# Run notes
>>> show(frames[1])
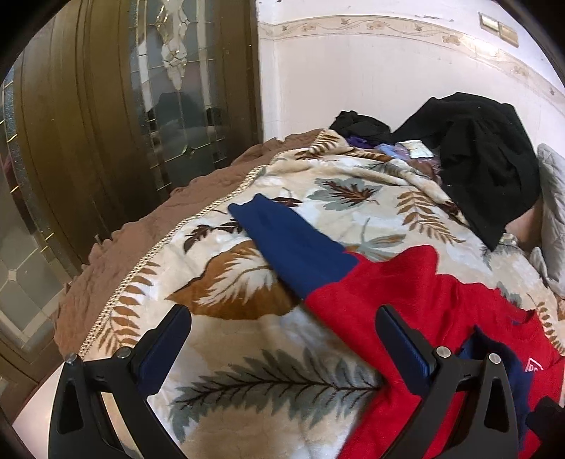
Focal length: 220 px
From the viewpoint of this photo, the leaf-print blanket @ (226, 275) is 242 millimeters away.
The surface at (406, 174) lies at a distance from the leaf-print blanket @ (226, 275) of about 407 millimeters.
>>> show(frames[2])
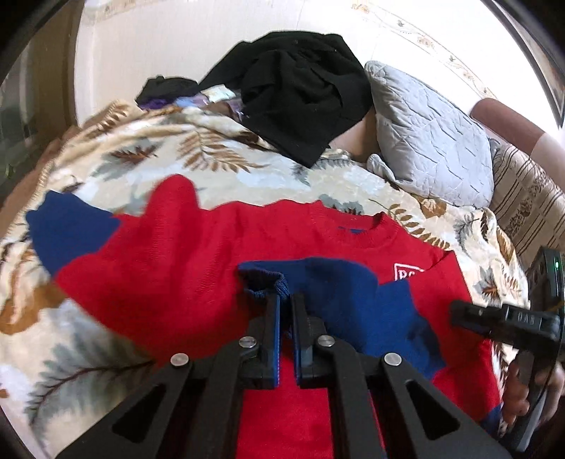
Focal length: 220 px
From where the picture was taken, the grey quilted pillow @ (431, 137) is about 397 millimeters away.
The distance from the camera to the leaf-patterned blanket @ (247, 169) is 329 millimeters.
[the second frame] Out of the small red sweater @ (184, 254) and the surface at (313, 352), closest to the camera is the surface at (313, 352).
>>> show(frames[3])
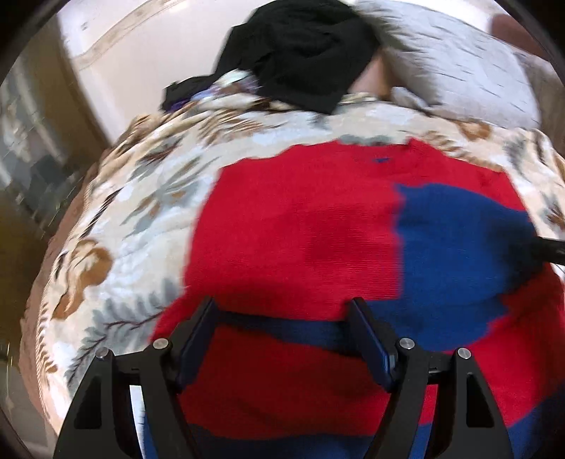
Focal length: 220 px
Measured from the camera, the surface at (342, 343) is 114 millimeters away.
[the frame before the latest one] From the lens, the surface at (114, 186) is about 242 millimeters away.
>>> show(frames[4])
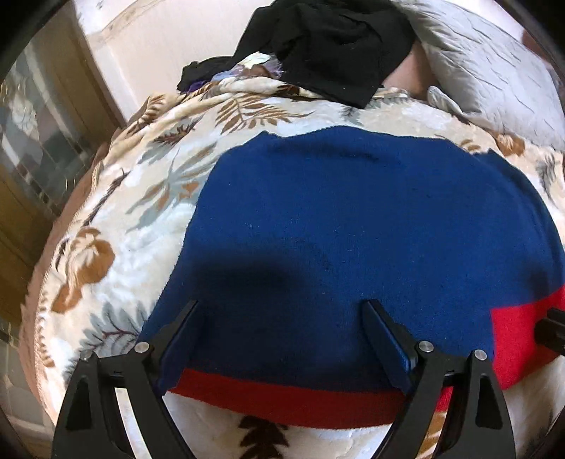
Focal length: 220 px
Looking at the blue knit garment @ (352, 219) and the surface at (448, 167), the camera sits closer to the blue knit garment @ (352, 219).
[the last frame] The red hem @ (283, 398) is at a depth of 86 millimeters.
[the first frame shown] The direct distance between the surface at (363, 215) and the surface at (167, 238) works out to 318 millimeters.
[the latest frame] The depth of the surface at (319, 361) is 94 millimeters.
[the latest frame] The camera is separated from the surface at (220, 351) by 101 millimeters.
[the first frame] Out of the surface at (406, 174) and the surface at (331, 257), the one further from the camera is the surface at (406, 174).
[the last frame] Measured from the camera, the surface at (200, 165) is 241 millimeters away.
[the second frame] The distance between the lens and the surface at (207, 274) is 166 millimeters.
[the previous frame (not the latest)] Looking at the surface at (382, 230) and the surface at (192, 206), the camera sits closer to the surface at (382, 230).
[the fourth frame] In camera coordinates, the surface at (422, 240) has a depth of 117 millimeters.
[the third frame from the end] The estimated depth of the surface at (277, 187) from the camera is 318 millimeters.
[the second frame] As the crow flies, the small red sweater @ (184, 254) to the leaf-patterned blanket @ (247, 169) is 212 millimeters.
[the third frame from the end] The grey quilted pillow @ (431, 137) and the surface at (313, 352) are 571 millimeters apart.
